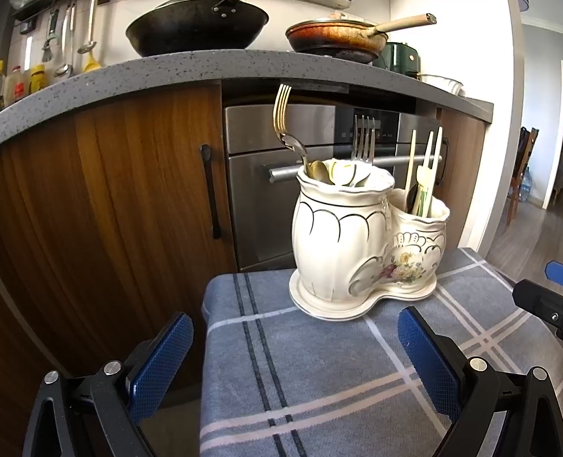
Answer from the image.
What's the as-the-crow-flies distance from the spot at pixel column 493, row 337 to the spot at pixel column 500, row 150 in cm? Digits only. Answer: 91.8
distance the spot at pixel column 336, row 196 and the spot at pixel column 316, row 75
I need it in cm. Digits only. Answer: 26.5
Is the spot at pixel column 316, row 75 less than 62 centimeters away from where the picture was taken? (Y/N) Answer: Y
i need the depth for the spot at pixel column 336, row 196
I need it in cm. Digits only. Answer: 18.9
